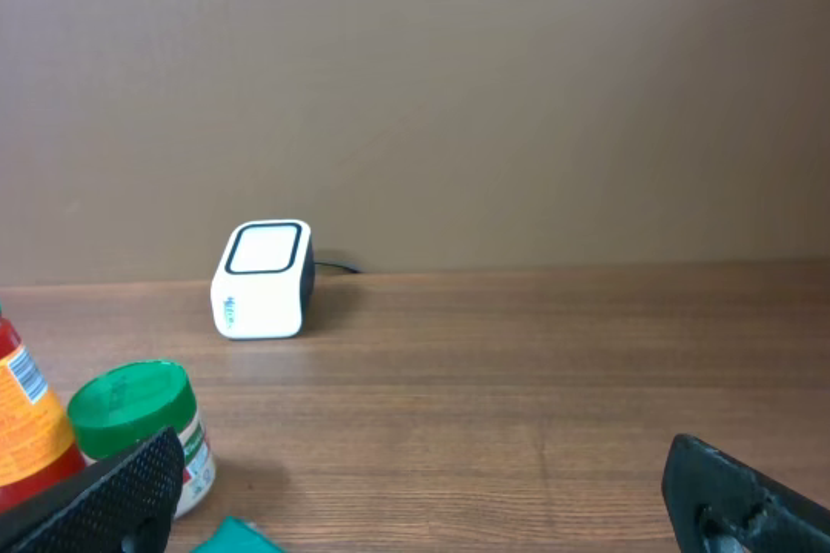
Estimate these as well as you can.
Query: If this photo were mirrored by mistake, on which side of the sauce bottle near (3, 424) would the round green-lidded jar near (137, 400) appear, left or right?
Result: Left
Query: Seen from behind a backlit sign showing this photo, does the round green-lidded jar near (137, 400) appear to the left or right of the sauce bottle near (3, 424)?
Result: Left
